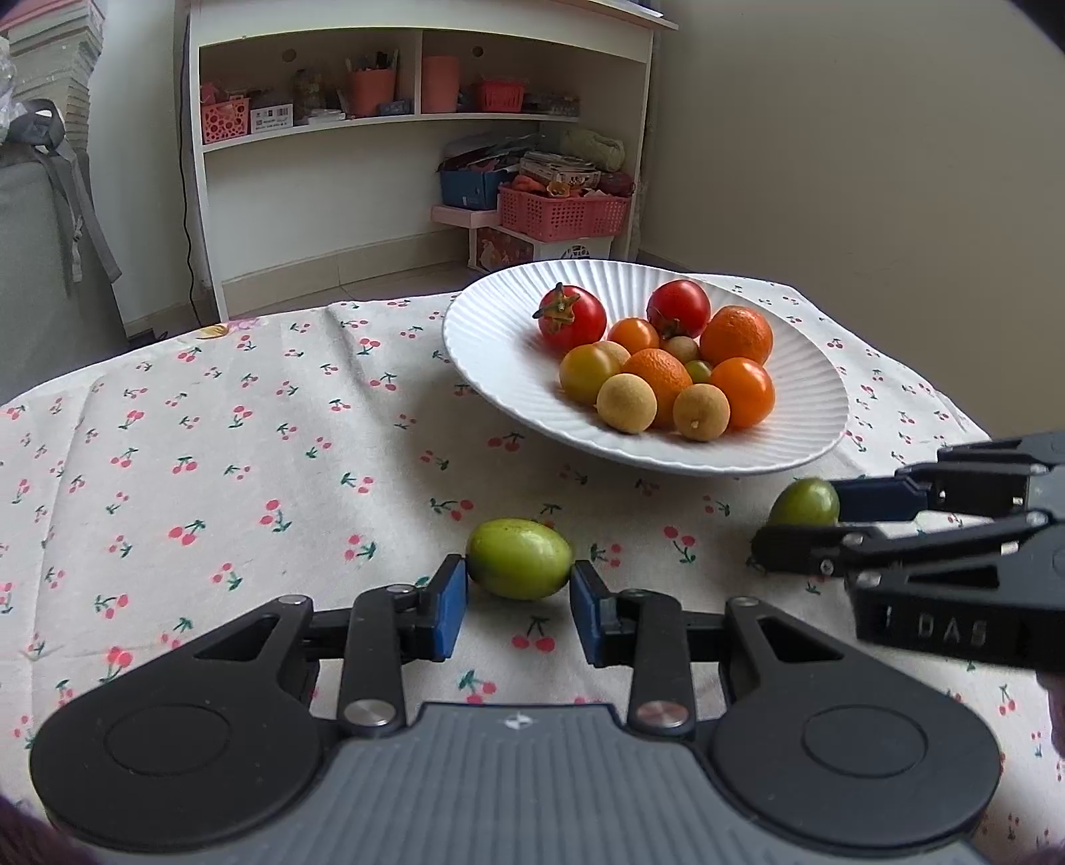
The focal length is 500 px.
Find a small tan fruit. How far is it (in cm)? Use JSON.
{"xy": [626, 404], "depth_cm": 20.0}
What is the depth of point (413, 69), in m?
0.826
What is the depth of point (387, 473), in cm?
20.7
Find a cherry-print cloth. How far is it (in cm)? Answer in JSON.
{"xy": [183, 482], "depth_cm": 19.2}
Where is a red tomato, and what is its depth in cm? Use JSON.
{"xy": [678, 307], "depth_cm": 26.4}
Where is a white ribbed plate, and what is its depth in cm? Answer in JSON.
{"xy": [490, 329], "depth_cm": 24.9}
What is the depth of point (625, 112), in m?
0.989
